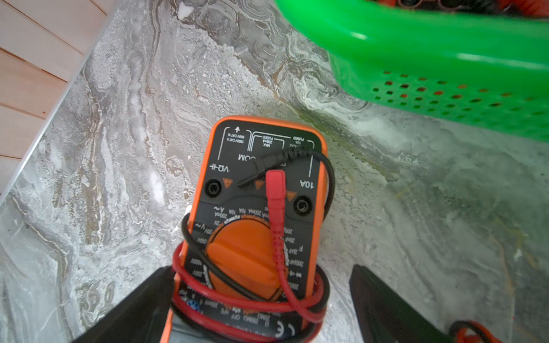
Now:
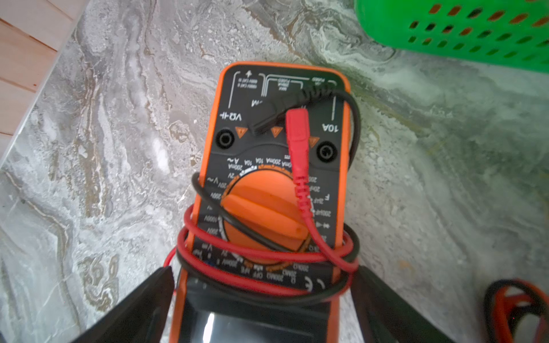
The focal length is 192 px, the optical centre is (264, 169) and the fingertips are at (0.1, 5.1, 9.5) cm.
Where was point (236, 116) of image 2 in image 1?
[224, 168]
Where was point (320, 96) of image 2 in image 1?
[298, 156]
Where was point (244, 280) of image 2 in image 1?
[222, 326]
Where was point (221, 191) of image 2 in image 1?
[207, 237]
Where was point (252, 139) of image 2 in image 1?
[237, 190]
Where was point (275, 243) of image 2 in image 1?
[252, 292]
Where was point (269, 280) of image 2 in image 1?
[245, 322]
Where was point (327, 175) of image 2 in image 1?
[302, 227]
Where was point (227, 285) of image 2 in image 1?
[207, 329]
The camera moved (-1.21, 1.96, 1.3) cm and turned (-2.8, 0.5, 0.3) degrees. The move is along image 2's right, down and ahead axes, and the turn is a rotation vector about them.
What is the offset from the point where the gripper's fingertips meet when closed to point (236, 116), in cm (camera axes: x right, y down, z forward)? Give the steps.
In image 1: (224, 168)
Lens distortion: small, but non-square pixels can throw off triangulation
Depth by eye ~ 10.3 cm
Right of the camera ~ -1.5 cm
Down from the camera ~ -2.6 cm
From the fingertips = (right, down, depth) - fingertips = (-1.5, -2.6, 10.3) - (0.1, 5.1, 9.5) = (-1.6, -7.7, 0.8) cm
Between the fingers? no
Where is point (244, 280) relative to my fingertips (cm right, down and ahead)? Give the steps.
In image 1: (222, 326)
Lens distortion: small, but non-square pixels can throw off triangulation
Depth by eye ~ 8.2 cm
Right of the camera ~ -0.9 cm
Down from the camera ~ 4.4 cm
From the fingertips = (right, down, depth) - fingertips = (-0.9, 4.4, 8.2) - (0.1, 5.1, 9.5) = (-1.0, -0.7, -1.3) cm
Between the fingers? maybe
